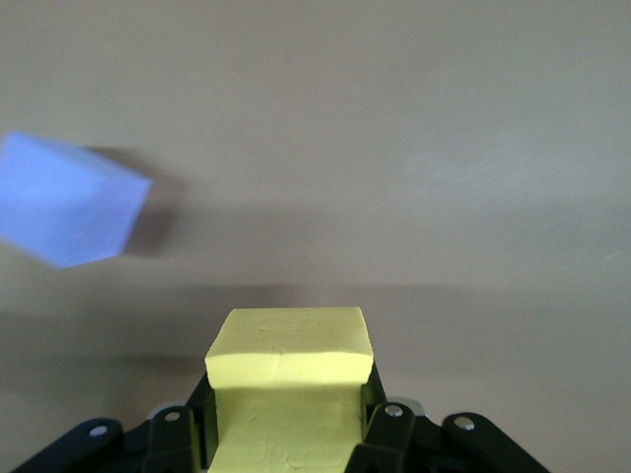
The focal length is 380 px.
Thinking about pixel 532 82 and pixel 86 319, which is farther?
pixel 86 319

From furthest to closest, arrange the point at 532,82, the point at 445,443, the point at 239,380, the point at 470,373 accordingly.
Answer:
the point at 470,373, the point at 532,82, the point at 239,380, the point at 445,443

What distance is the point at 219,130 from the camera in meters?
0.268

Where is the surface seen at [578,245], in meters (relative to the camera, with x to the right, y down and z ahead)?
(0.182, 0.005, 0.265)

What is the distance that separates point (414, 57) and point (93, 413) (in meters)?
0.353

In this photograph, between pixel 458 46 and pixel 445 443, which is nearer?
pixel 445 443

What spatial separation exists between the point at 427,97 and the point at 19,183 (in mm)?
258

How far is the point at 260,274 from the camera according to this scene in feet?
0.907

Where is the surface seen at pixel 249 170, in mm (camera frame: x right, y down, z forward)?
(-48, -48, 270)

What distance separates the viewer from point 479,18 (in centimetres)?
25.3

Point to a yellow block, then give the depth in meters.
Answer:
(287, 379), 0.129 meters

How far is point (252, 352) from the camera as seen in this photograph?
129 mm

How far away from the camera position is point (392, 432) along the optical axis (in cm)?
10.4

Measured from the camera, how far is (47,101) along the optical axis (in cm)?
27.2

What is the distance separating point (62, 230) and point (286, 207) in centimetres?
13.7

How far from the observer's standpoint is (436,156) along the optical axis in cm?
26.3

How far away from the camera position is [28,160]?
0.214 m

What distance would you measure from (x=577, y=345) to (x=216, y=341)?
263 mm
